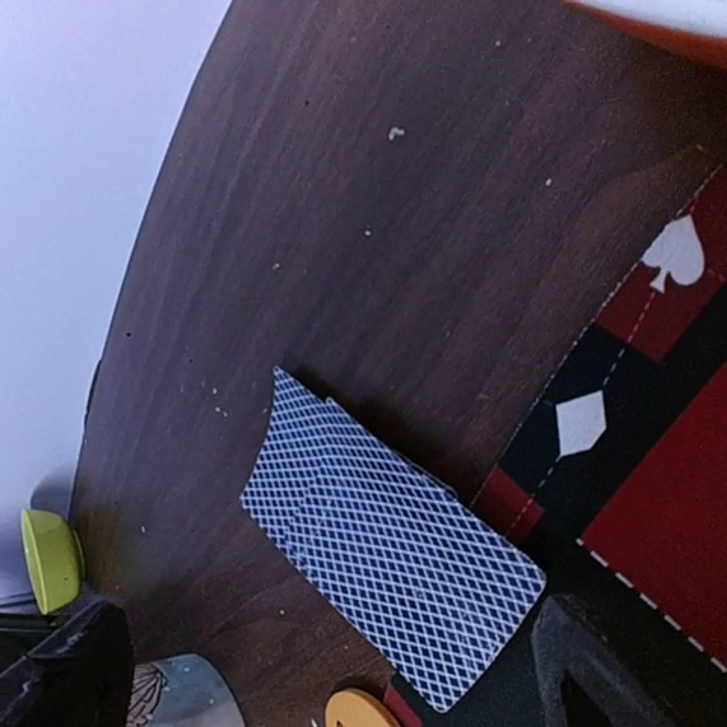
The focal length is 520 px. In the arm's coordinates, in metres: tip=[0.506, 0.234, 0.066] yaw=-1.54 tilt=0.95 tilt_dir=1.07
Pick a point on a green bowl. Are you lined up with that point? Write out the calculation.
Green bowl: at (53, 552)
Spot straight below the gripper: (465, 573)
Gap right in the picture ≈ -0.420 m
Gap up in the picture ≈ -0.117 m (measured in the arm's xy plane; from this camera angle, the point appears above the landing spot)
Picture right, in the arm's axes = (cos(yaw), sin(yaw)) = (cos(-1.54), sin(-1.54)) = (0.031, -1.000)
Picture up, in the arm's axes = (-sin(yaw), cos(yaw)) = (1.000, 0.031)
Move = gap right * picture right + gap up * picture up = -0.420 * (0.031, -1.000) + (-0.117) * (1.000, 0.031) = (-0.130, 0.416) m
Target = tip + move = (0.506, 0.234) + (-0.130, 0.416) = (0.376, 0.650) m
Distance to move = sqrt((-0.130)^2 + 0.416^2) = 0.436 m
Lined up (within 0.02 m)? 0.436 >= 0.02, so no
